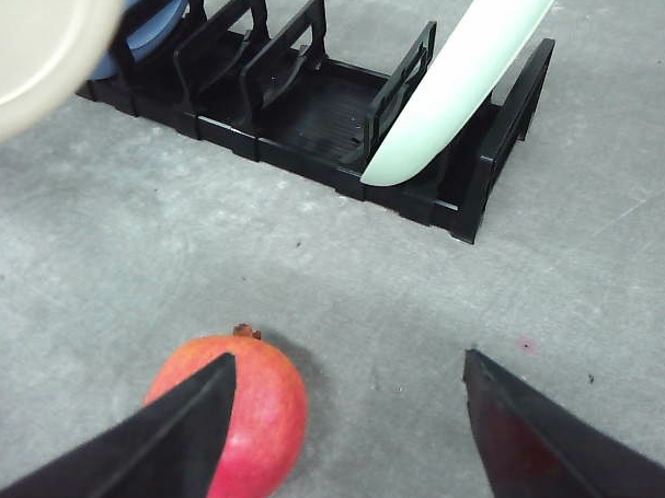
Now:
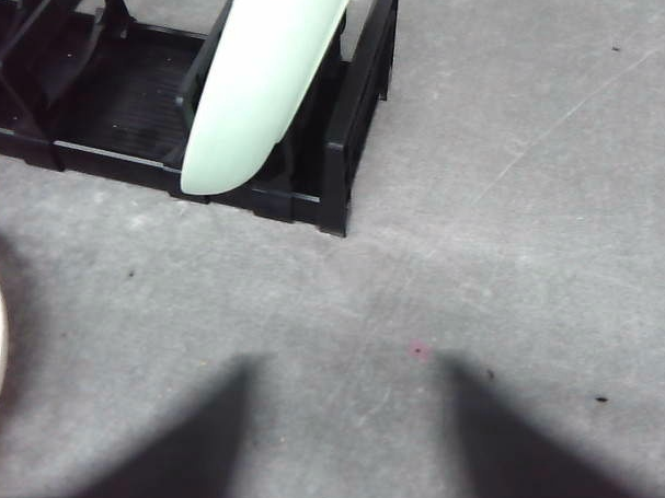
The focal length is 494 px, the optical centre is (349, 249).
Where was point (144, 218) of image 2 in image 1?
[313, 204]
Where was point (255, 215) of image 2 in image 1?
[400, 215]
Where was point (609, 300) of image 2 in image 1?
out of view
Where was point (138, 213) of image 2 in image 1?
[309, 201]
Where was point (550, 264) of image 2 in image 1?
[660, 297]
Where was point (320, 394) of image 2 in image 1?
[436, 362]
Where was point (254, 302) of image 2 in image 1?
[390, 282]
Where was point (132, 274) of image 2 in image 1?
[299, 244]
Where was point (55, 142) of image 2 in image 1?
[259, 139]
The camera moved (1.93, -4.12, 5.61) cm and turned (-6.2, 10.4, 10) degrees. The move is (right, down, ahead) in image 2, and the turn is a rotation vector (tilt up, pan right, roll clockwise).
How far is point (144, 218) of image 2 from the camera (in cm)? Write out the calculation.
Match in image 1: (313, 204)
Lens distortion: small
Without the rotation = (313, 204) rotated by (6.2, -10.4, -10) degrees = (207, 163)
Shift in x = 207 − 144 = 63 px
Pixels from centre = 207 − 349 = -142 px
Depth = (focal length × move right − pixels from centre × move ahead) ÷ shift = (494 × 1.93 − (-142) × 5.61) ÷ 63 = (953.42 − (-796.62)) ÷ 63 = 1750.04 ÷ 63 = 27.8 cm
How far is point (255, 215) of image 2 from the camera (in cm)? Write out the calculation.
Match in image 1: (400, 215)
Lens distortion: small
Without the rotation = (400, 215) rotated by (6.2, -10.4, -10) degrees = (299, 160)
Shift in y = 160 − 215 = -55 px
Pixels from centre = 160 − 249 = -89 px
Depth = (focal length × move down − pixels from centre × move ahead) ÷ shift = (494 × (-4.12) − (-89) × 5.61) ÷ (-55) = (-2035.28 − (-499.29)) ÷ (-55) = -1535.99 ÷ (-55) = 27.9 cm
